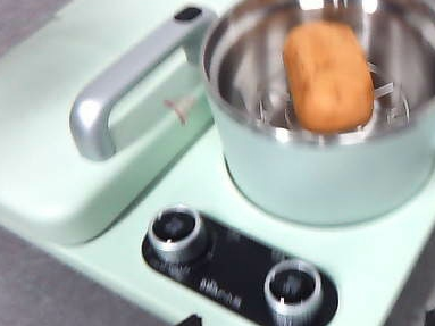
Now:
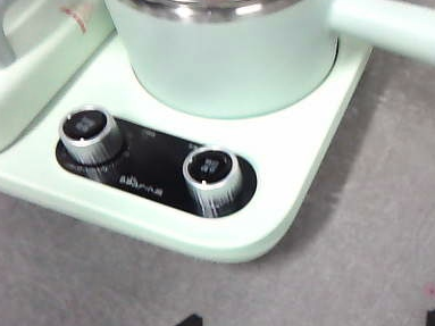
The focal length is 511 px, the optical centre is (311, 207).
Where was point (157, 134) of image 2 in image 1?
[241, 238]
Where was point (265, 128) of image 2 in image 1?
[351, 241]
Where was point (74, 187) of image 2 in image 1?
[155, 285]
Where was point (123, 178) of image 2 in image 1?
[204, 282]
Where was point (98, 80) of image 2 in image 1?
[191, 171]
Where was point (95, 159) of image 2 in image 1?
[179, 259]
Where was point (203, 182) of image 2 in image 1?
[283, 300]
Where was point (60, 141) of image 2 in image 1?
[148, 236]
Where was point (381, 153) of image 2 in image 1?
out of view
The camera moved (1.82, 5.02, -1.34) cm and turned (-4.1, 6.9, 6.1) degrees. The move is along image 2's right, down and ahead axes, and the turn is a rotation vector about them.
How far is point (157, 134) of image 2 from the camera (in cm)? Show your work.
Match in image 1: (241, 238)
Lens distortion: small
Without the rotation = (241, 238) rotated by (4.1, -6.9, -6.1) degrees = (179, 212)
Shift in y = 212 - 134 = 78 px
Pixels from centre = 212 - 207 = 5 px
Depth = (focal length * move down - pixels from centre * move ahead) / shift = (511 * 5.02 - 5 * (-1.34)) / 78 = (2565.22 - (-6.7)) / 78 = 2571.92 / 78 = 33.0 cm
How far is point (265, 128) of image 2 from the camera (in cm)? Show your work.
Match in image 1: (351, 241)
Lens distortion: small
Without the rotation = (351, 241) rotated by (4.1, -6.9, -6.1) degrees = (291, 203)
Shift in y = 203 - 128 = 75 px
Pixels from centre = 203 - 207 = -4 px
Depth = (focal length * move down - pixels from centre * move ahead) / shift = (511 * 5.02 - (-4) * (-1.34)) / 75 = (2565.22 - 5.36) / 75 = 2559.86 / 75 = 34.1 cm
